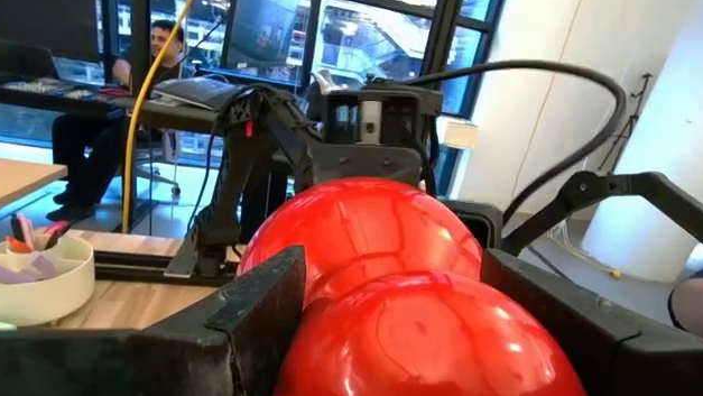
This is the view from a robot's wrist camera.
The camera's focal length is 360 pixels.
depth at the shade at (325,275): 10.5 cm.
the surface at (116,148) depth beyond the surface at (237,152): 142.7 cm.
camera distance difference the surface at (428,112) vs the surface at (267,279): 18.0 cm.
depth at the surface at (477,265): 11.8 cm.
